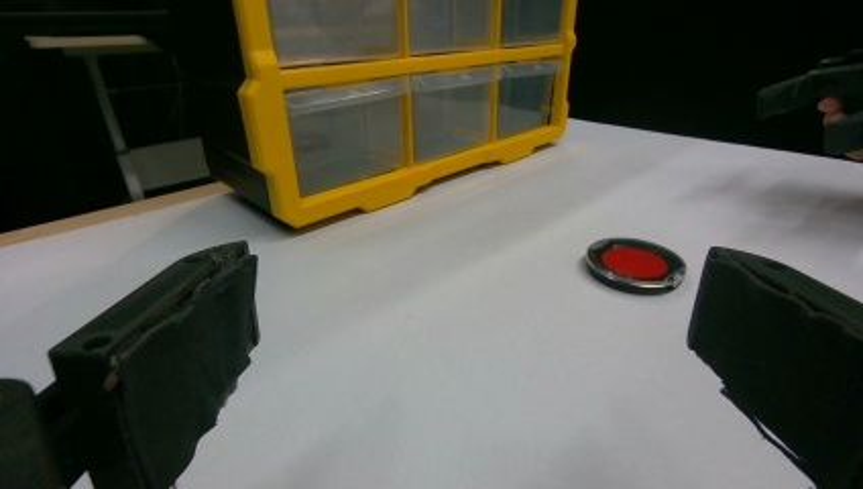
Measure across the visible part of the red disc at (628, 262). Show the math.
Real size ≈ 4.1 cm
Endpoints: (603, 262), (666, 262)
Size in pixels = 666 - 603 = 63 px
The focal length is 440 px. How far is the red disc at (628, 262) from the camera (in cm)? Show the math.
Depth = focal length × real size / size in pixels = 440 × 4.1 / 63 = 28.6 cm
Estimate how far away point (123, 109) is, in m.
1.520
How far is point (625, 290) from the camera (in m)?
0.271
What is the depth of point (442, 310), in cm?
25.7
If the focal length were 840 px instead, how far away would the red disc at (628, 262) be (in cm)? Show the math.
Depth = focal length × real size / size in pixels = 840 × 4.1 / 63 = 54.7 cm
